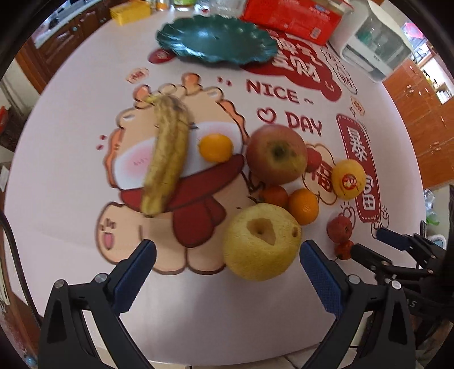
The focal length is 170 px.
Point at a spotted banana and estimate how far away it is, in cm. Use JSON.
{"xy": [167, 153], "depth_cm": 15.3}
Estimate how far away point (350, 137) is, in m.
0.255
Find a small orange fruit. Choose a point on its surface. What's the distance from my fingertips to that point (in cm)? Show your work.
Where the fingertips would meet: pixel (225, 237), depth: about 13.1 cm
Small orange fruit: pixel (215, 148), depth: about 17.3 cm
Ahead = object depth - fingertip depth = 17.3 - 13.1 = 4.2 cm
Right of the fingertips: about -1.0 cm
Down from the fingertips: about -8.0 cm
Straight-line distance = sqrt(ahead^2 + right^2 + down^2) = sqrt(4.2^2 + (-1.0)^2 + (-8.0)^2) = 9.1 cm
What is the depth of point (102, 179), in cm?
16.8
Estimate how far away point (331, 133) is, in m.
0.245
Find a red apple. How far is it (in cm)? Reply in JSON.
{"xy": [276, 153], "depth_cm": 15.4}
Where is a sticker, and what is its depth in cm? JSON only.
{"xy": [348, 178], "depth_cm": 17.9}
